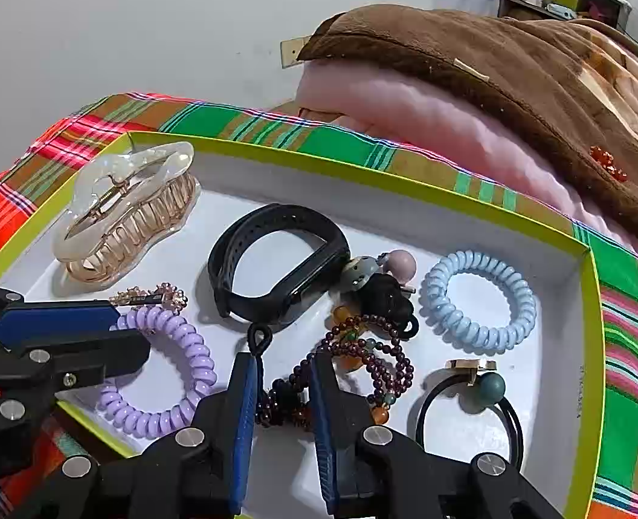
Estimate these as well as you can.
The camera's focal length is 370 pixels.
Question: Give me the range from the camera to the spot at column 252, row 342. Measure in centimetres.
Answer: About 14.2 centimetres

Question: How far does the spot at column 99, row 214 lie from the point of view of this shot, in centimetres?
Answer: About 15.8 centimetres

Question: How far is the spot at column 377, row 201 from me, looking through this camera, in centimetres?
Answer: About 18.2 centimetres

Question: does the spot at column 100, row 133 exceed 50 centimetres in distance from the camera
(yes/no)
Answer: No

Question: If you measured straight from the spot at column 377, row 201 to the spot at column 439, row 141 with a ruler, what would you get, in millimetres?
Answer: About 191 millimetres

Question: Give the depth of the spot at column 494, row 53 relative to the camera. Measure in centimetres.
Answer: About 34.7 centimetres

